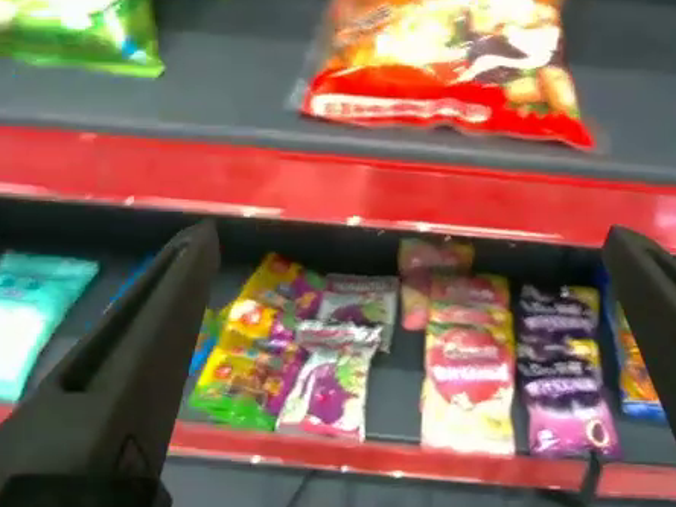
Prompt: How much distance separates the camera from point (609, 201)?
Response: 27.5 cm

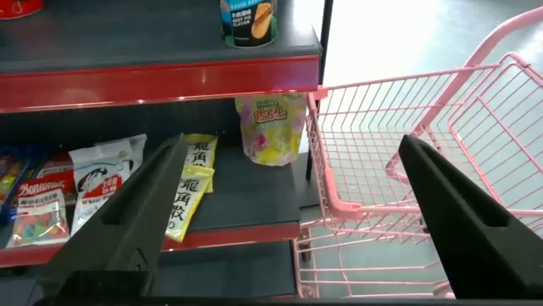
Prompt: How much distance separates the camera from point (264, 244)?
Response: 97.9 cm

